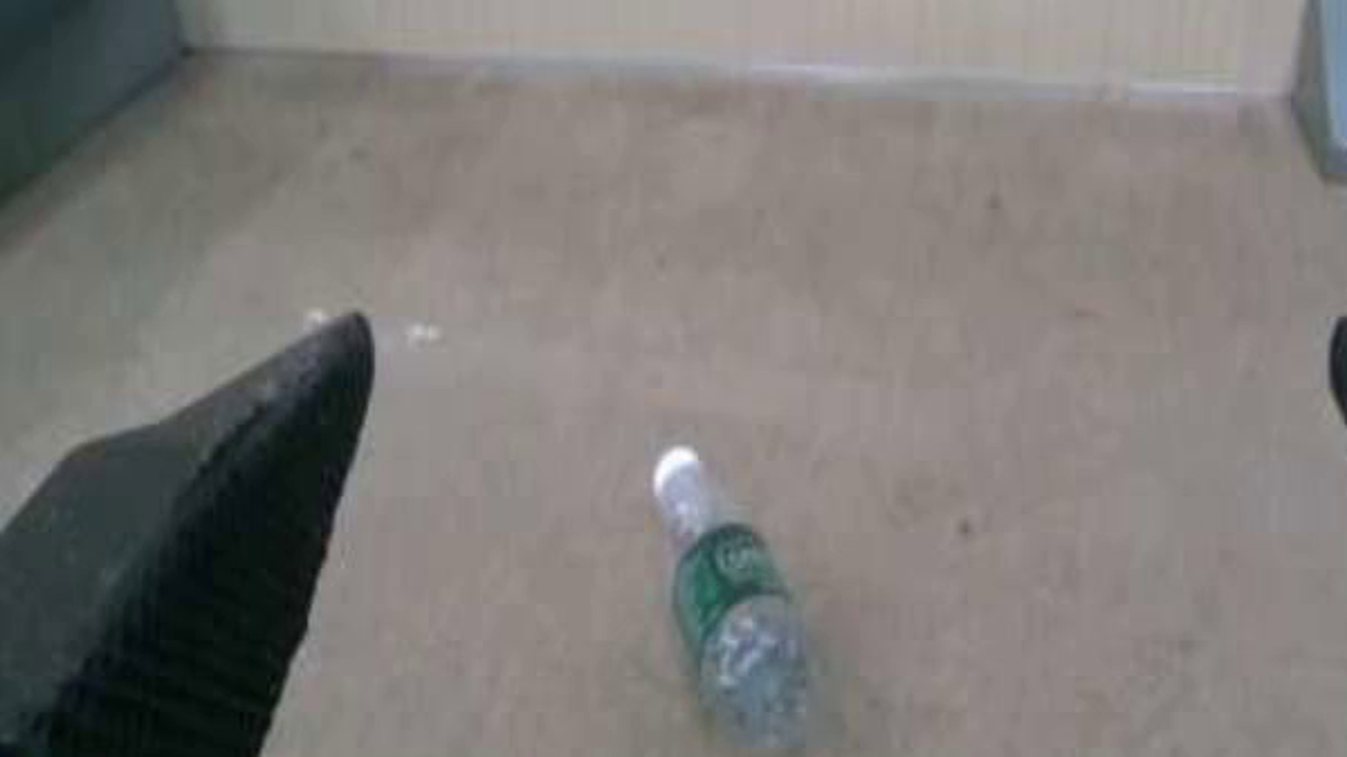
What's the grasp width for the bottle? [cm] 5.3 cm.
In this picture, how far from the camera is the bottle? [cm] 51.8 cm.
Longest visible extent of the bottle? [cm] 16.5 cm.
